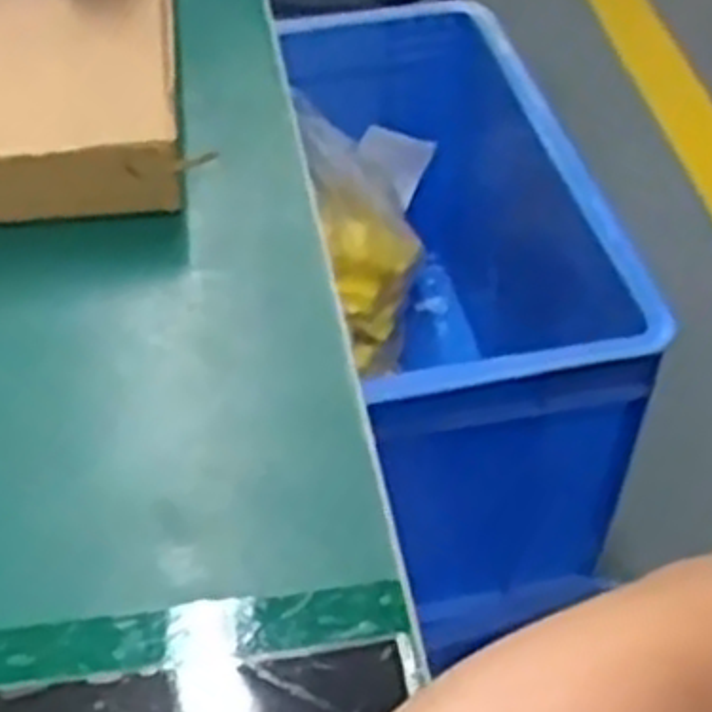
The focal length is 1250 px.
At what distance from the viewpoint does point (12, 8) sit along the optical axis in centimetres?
73.2

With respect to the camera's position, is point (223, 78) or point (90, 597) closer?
point (90, 597)

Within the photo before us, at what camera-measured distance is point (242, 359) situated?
0.56 m

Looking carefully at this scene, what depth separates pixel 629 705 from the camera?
0.39 meters

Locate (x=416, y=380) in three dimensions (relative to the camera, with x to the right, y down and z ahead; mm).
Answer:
(37, 15, 782)

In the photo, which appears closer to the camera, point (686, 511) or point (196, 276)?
point (196, 276)

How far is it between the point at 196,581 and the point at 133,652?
0.04 m

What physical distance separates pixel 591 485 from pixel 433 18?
16.02 inches

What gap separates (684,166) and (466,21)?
100.2 cm

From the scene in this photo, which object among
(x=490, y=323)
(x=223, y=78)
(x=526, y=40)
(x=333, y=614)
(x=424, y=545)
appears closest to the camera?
(x=333, y=614)

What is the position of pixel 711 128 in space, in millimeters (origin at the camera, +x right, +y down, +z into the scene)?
(540, -348, 1924)

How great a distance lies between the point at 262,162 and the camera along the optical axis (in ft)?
2.11

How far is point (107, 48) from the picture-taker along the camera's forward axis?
29.07 inches

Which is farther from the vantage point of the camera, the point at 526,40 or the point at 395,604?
the point at 526,40

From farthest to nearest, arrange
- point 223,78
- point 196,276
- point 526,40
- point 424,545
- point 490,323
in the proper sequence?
1. point 526,40
2. point 490,323
3. point 424,545
4. point 223,78
5. point 196,276

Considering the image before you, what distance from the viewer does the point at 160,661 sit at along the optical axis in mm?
455

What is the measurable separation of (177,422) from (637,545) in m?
1.95

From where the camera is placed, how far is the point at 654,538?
7.795 feet

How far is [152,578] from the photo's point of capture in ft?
1.57

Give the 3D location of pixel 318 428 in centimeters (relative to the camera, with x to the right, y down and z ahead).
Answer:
(-1.6, 3.0, 52.9)

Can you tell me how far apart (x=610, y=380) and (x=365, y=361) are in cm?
30.0

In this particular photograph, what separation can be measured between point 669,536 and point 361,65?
152.5 cm

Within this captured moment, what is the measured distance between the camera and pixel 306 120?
1.03 meters
